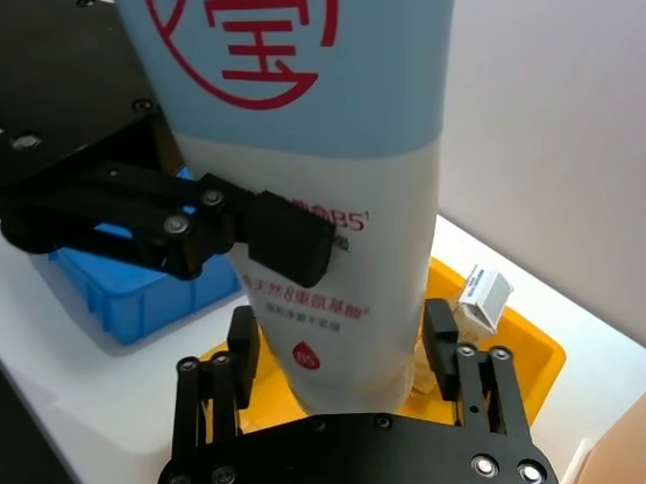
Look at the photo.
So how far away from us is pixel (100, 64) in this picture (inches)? 4.5
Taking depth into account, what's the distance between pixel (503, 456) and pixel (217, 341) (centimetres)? 30.8
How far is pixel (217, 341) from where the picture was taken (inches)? 15.0
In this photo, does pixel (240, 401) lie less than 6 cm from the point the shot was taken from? no
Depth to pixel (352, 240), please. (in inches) 4.5
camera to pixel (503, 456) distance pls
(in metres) 0.103
